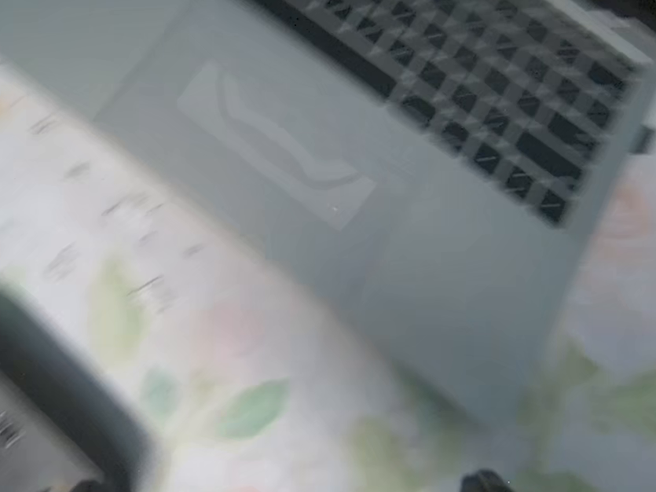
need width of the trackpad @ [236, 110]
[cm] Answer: About 9.2 cm.
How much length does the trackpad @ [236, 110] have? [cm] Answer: About 14.0 cm.
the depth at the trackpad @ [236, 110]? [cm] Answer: About 25.9 cm.
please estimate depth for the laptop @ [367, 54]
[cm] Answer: About 27.1 cm.
